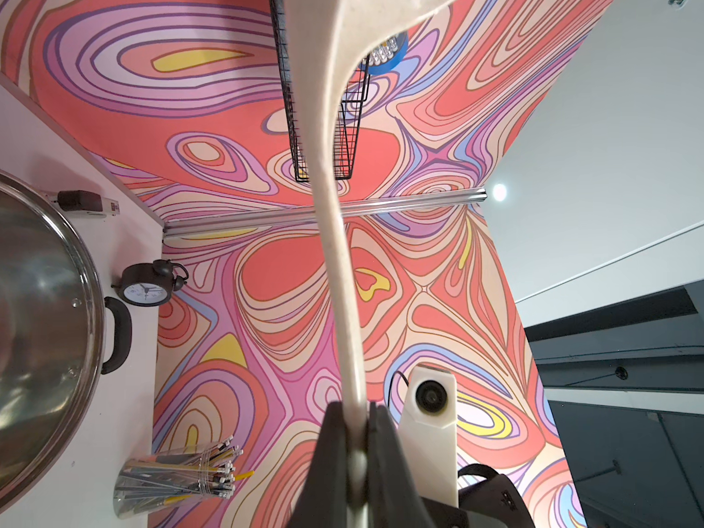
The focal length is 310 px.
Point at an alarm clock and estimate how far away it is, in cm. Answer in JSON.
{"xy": [151, 281], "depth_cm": 58.3}
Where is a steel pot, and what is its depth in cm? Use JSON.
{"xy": [13, 302], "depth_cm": 33.1}
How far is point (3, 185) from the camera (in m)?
0.271
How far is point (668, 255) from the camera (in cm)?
141.5
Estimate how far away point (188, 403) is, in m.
0.721
